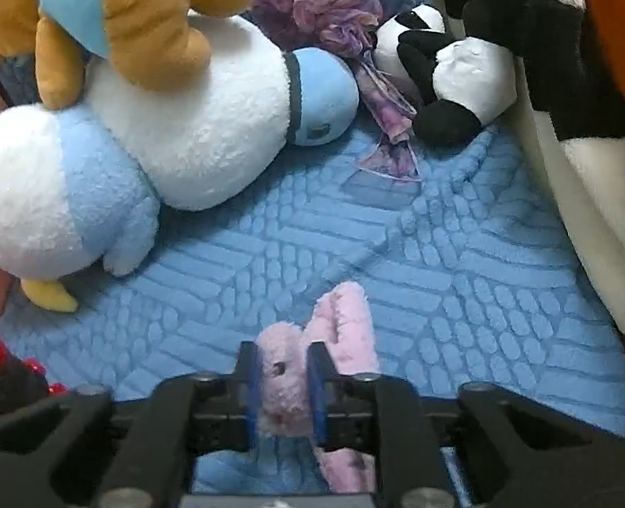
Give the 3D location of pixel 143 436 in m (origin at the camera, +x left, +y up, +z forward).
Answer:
(0.026, -0.029, 0.074)

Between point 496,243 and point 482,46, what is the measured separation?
118 millimetres

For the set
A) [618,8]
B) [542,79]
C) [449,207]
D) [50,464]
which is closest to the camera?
[50,464]

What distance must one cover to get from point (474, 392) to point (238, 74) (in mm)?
217

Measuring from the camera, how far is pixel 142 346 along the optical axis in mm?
253

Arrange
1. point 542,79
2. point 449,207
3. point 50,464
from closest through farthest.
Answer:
1. point 50,464
2. point 542,79
3. point 449,207

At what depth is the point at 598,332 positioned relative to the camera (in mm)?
186

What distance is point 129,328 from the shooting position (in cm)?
26.5

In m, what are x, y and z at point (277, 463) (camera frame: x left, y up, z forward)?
(0.013, -0.084, 0.195)

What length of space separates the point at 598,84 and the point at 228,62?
0.597 feet

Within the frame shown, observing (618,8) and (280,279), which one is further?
(280,279)

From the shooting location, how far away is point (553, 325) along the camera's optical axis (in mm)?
196

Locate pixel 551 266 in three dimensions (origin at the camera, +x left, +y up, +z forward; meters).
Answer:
(-0.107, -0.007, 0.214)

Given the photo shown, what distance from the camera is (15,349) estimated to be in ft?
0.898

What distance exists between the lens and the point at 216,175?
0.269 m

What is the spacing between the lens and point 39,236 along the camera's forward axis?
0.235 meters

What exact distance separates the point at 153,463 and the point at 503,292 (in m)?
0.182

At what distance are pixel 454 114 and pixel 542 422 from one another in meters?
0.225

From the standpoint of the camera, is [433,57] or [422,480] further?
[433,57]

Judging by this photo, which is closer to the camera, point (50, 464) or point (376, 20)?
point (50, 464)

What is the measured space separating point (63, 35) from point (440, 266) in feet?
0.745

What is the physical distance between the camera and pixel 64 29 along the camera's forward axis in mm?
233

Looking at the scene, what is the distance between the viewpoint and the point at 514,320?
0.670 feet
